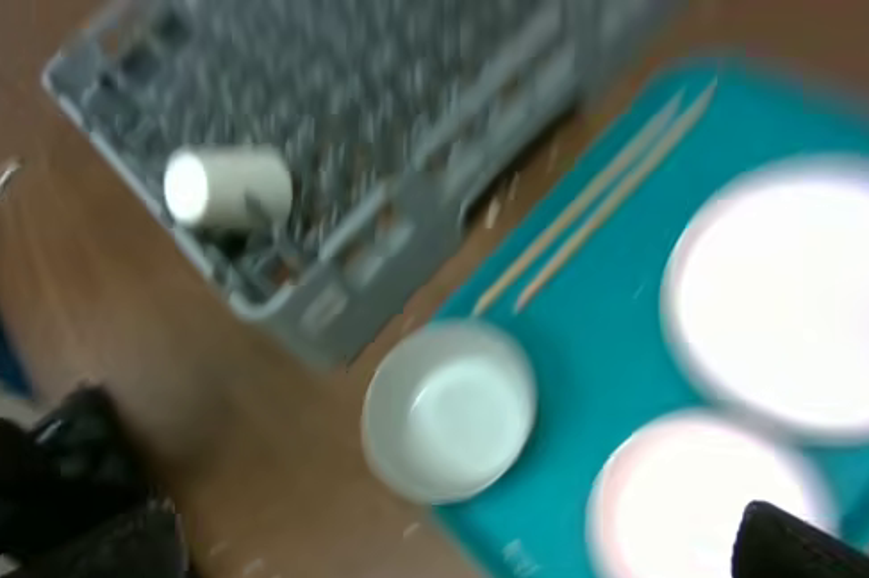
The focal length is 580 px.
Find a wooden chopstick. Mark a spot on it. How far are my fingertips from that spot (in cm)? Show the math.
Where the fingertips would meet: at (454, 531), depth ≈ 9.5 cm
Wooden chopstick: at (680, 127), depth ≈ 46.8 cm
Forward = object depth - fingertip depth = 46.8 - 9.5 = 37.3 cm
Right of the fingertips ≈ 18.3 cm
Down from the fingertips ≈ -19.0 cm
Distance = √(forward² + right² + down²) = √(37.3² + 18.3² + (-19.0)²) = 45.7 cm
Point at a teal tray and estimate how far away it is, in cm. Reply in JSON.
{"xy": [589, 330], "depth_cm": 42.9}
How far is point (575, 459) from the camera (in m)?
0.396
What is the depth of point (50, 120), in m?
0.756
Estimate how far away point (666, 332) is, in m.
0.409
